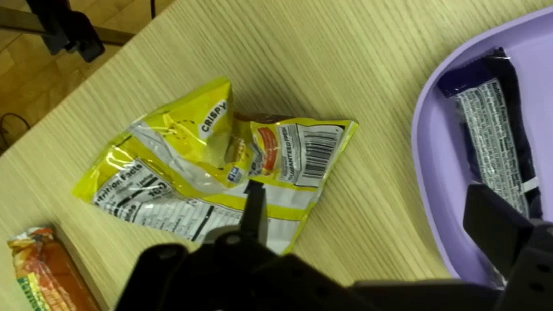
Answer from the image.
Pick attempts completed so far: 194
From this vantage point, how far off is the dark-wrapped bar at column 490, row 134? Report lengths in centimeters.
21.0
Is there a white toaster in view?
No, there is no white toaster in view.
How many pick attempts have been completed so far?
194 pick attempts
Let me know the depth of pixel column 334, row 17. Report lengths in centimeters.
24.6
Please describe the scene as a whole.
A crumpled yellow bag lies near the middle of a light wood-grain tabletop, with an orange-red package at the lower left. On the right, a dark-wrapped item rests in a light purple container. Black gripper parts extend into the view from the bottom, and a brown floor is visible at the upper left.
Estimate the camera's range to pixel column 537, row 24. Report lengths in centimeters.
20.3
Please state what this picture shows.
The picture shows packaged items and a purple container on a light wooden surface, with a black gripper at the bottom edge.
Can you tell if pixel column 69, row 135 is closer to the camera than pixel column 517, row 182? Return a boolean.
false
